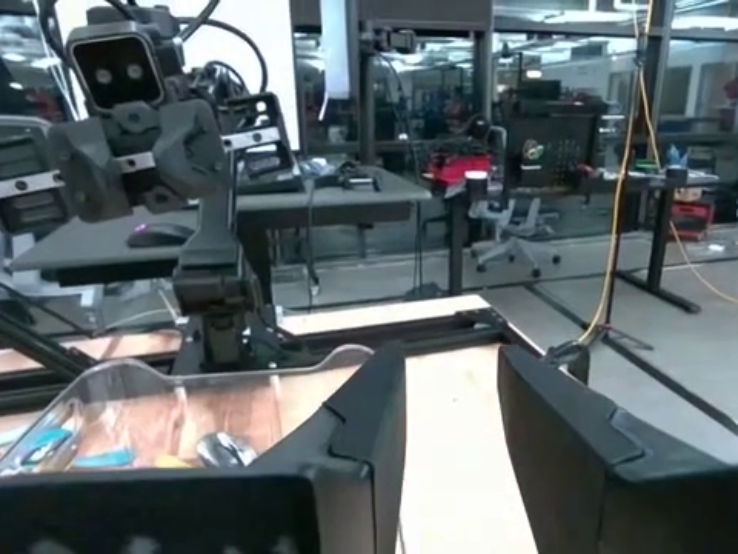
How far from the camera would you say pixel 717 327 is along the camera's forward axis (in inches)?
98.21

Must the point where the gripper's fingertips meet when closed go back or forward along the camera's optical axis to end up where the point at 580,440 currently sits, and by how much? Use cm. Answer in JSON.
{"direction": "back", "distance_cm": 4.4}

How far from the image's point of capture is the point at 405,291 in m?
3.094

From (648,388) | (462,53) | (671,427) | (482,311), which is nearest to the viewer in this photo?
(482,311)

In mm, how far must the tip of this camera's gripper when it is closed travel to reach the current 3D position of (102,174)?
276

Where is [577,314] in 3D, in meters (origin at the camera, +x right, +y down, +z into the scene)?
(1.193, 0.215, 2.729)

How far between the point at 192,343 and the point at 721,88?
5.059 m

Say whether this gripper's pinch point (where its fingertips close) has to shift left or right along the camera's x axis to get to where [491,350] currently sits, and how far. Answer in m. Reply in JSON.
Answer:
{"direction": "right", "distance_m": 0.146}

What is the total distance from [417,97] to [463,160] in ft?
3.764

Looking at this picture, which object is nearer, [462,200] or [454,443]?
[454,443]

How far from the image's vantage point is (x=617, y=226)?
2.400 meters

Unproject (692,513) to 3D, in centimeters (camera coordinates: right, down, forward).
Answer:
(3.0, 2.2, 4.3)

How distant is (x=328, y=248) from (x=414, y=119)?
1.123 meters

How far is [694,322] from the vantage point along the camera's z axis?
8.424 feet

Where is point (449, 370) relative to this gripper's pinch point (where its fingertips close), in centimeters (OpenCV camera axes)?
(8.3, 10.0, 51.6)

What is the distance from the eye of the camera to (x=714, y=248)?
3737mm

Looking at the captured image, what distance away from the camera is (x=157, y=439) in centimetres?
52.5

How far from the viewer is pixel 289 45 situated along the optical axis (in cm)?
275.0

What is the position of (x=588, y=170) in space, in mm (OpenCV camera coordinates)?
(1024, -499, 2219)

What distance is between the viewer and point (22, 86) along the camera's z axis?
3.056 m

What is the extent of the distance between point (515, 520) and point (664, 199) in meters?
2.926

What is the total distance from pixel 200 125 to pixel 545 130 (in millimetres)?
2074

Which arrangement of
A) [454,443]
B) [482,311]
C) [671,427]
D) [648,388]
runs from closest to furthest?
[454,443] < [482,311] < [671,427] < [648,388]

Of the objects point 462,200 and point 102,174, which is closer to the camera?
point 102,174

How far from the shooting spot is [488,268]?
347.0cm

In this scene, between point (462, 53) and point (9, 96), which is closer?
point (9, 96)

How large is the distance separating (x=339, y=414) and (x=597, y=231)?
13.456 feet
